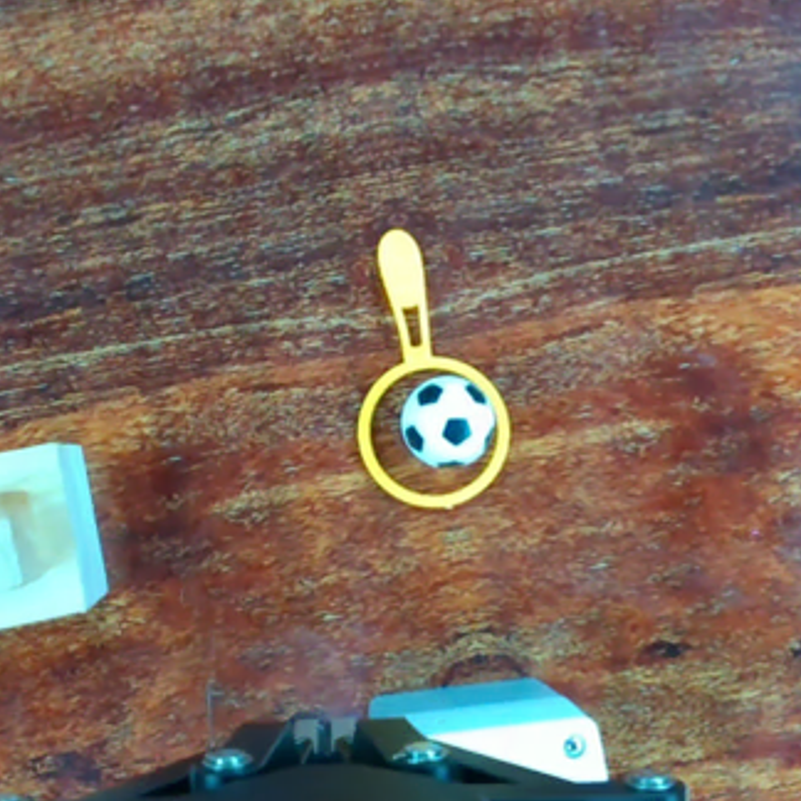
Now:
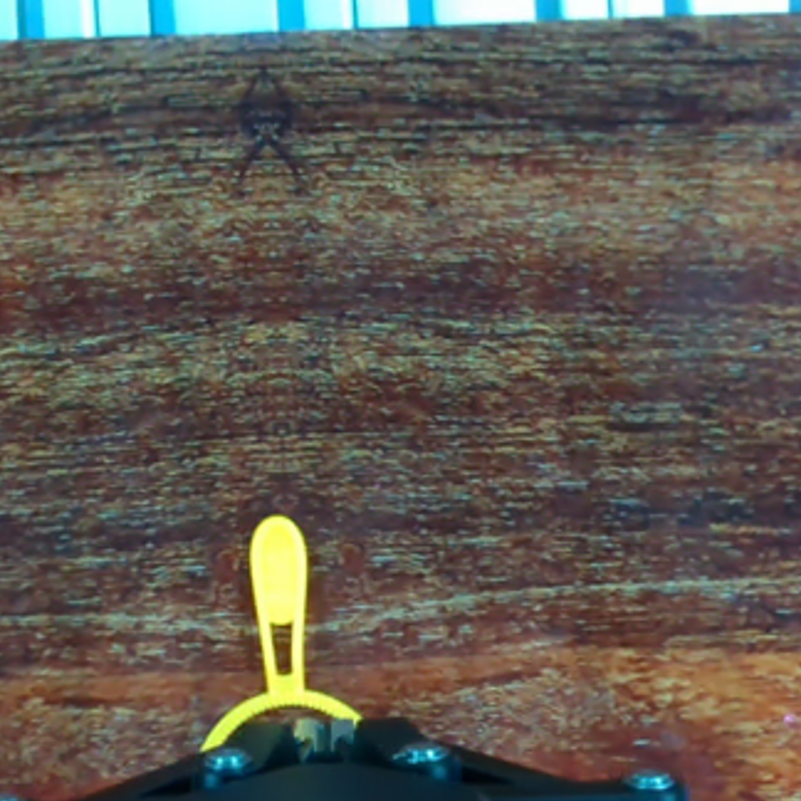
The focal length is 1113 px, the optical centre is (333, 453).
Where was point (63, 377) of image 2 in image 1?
[217, 144]
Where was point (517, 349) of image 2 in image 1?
[558, 82]
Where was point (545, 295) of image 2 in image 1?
[573, 38]
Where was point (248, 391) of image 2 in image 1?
[359, 139]
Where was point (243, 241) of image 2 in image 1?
[340, 22]
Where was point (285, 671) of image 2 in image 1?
[417, 344]
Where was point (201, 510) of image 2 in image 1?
[335, 234]
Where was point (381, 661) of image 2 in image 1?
[485, 330]
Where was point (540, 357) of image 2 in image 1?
[576, 86]
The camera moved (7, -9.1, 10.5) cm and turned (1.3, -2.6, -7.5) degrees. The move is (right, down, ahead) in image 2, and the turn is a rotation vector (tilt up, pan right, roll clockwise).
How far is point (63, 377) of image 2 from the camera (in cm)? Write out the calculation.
In image 1: (217, 144)
Lens distortion: small
Corrected for the turn = (217, 144) rotated by (-1.3, 2.6, 7.5) degrees = (308, 163)
Parallax in x = 308 - 63 = 245 px
Pixels from centre = 308 - 333 = -25 px
Depth = (focal length * move right - pixels from centre * move ahead) / parallax = (1113 * 7 - (-25) * 10.5) / 245 = (7791 - (-262.5)) / 245 = 8053.5 / 245 = 32.9 cm
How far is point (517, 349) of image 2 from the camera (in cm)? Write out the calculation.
In image 1: (558, 82)
Lens distortion: small
Corrected for the turn = (558, 82) rotated by (-1.3, 2.6, 7.5) degrees = (654, 142)
Parallax in y = 142 - 349 = -207 px
Pixels from centre = 142 - 453 = -311 px
Depth = (focal length * move down - pixels from centre * move ahead) / parallax = (1113 * (-9.1) - (-311) * 10.5) / (-207) = (-10128.3 - (-3265.5)) / (-207) = -6862.8 / (-207) = 33.2 cm
